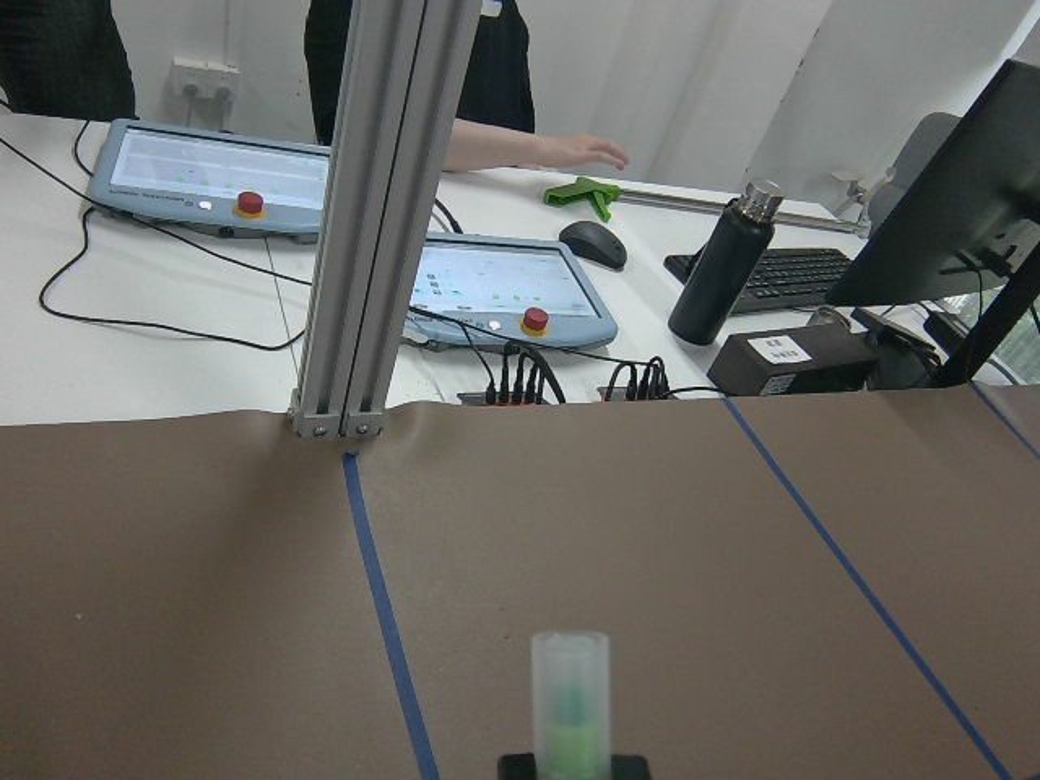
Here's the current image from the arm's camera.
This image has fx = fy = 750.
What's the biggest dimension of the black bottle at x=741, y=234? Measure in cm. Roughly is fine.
roughly 23 cm
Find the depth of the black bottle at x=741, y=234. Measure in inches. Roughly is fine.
roughly 37 in
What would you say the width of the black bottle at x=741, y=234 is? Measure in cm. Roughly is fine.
roughly 7 cm
